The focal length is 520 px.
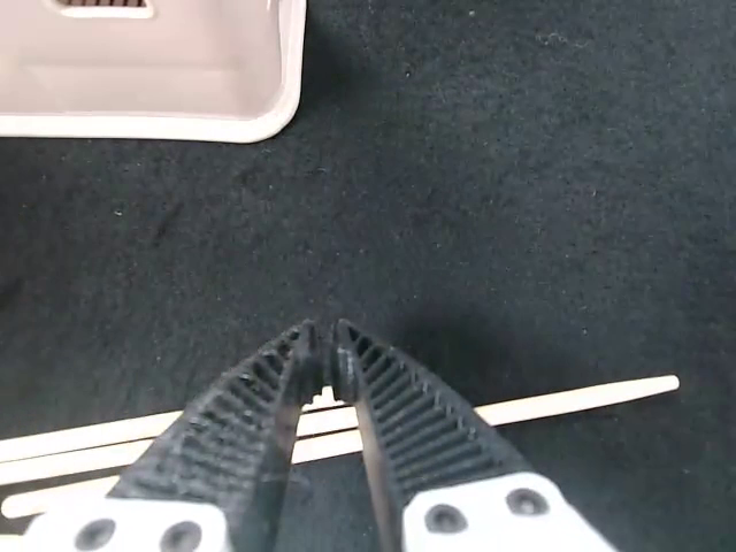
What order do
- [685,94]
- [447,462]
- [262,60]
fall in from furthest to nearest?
1. [685,94]
2. [262,60]
3. [447,462]

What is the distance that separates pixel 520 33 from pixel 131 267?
154 millimetres

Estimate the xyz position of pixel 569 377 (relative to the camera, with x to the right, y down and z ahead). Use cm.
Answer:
(6.2, 3.2, 15.5)

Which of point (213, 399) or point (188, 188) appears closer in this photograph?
point (213, 399)

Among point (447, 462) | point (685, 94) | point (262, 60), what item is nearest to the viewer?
point (447, 462)

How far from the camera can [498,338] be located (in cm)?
15.9

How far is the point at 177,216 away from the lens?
170 mm

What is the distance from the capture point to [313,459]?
0.495 feet

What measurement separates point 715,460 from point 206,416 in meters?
0.143

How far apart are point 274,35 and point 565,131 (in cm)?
9.9

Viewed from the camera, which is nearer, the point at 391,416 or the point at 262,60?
the point at 391,416

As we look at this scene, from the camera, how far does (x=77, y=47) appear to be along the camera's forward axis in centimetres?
13.1

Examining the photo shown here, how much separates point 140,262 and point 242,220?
34 mm

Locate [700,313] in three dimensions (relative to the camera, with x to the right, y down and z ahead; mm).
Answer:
(103, 14, 159)

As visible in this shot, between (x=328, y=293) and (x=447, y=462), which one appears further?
(x=328, y=293)

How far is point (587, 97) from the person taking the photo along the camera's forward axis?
0.179 metres

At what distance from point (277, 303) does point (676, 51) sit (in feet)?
0.534

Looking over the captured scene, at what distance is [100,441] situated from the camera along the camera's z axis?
6.01 inches

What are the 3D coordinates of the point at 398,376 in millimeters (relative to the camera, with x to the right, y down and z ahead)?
(8, 22, 108)

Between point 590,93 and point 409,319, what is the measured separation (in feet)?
0.328

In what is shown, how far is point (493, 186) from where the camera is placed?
6.73 inches

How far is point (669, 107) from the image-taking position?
17.7 centimetres

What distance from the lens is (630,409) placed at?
153 mm
